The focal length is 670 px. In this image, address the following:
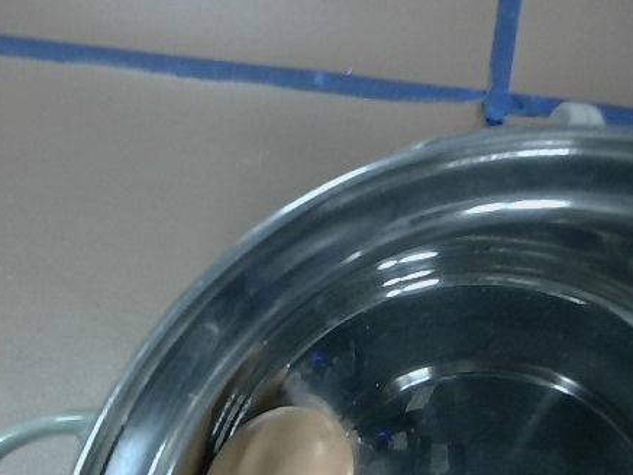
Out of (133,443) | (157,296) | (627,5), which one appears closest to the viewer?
(133,443)

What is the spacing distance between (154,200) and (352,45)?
0.116 m

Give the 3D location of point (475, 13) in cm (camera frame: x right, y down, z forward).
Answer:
(7.3, -10.3, 31.6)

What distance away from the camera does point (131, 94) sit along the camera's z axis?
0.313 meters

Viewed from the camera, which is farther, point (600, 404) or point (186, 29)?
point (186, 29)

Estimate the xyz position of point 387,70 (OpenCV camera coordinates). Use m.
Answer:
(0.032, -0.077, 0.312)

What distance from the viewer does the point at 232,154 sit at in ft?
1.005

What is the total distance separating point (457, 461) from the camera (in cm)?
24.6

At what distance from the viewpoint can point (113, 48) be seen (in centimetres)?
31.6

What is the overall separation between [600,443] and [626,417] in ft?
0.043

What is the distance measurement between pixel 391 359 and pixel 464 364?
2.7 centimetres

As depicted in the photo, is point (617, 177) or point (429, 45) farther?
point (429, 45)

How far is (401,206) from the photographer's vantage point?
0.178 metres

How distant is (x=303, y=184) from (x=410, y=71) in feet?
0.236

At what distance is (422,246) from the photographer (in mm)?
200

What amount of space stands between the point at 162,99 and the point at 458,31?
5.51 inches

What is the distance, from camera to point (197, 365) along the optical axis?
166 mm

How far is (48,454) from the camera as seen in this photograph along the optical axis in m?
0.283

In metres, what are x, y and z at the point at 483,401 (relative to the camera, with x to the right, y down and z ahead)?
(0.061, 0.061, 0.247)

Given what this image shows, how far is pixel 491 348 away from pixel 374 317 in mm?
47

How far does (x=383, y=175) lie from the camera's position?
6.80 inches

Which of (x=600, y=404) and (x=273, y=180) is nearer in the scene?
(x=600, y=404)

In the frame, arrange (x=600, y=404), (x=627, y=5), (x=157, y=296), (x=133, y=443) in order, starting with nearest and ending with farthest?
1. (x=133, y=443)
2. (x=600, y=404)
3. (x=157, y=296)
4. (x=627, y=5)
